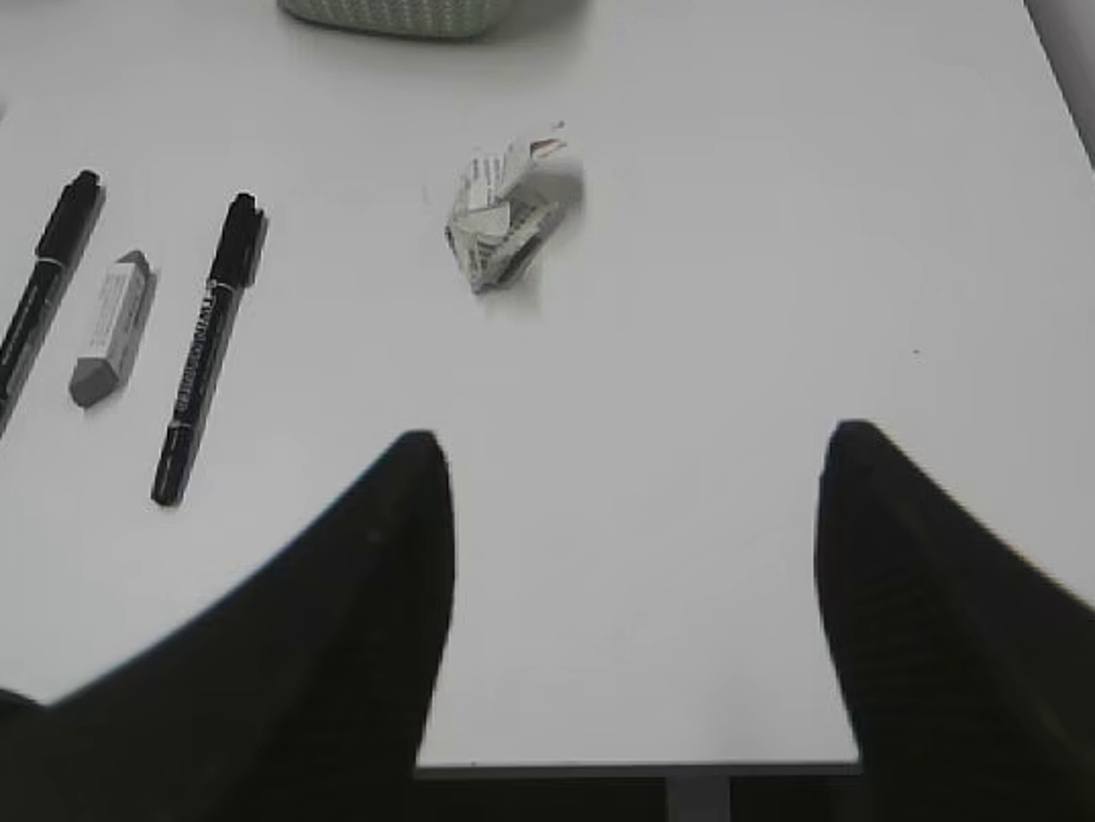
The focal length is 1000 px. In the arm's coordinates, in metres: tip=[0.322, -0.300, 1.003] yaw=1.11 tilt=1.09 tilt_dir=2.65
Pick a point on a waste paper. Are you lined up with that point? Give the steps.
Waste paper: at (500, 215)
Spot straight below the gripper: below the image
Error right in the image: about -0.043 m
Error up in the image: about 0.237 m
Image right, in the arm's axes = (cos(yaw), sin(yaw)) = (cos(1.11), sin(1.11)) = (0.445, 0.896)
Image up, in the arm's axes = (-sin(yaw), cos(yaw)) = (-0.896, 0.445)
Move = error right * image right + error up * image up = -0.043 * (0.445, 0.896) + 0.237 * (-0.896, 0.445) = (-0.231, 0.067) m
Target = tip + move = (0.322, -0.300) + (-0.231, 0.067) = (0.091, -0.233) m
Distance to move = sqrt((-0.231)^2 + 0.067^2) = 0.241 m
Lined up (within 0.02 m)? 0.241 >= 0.02, so no
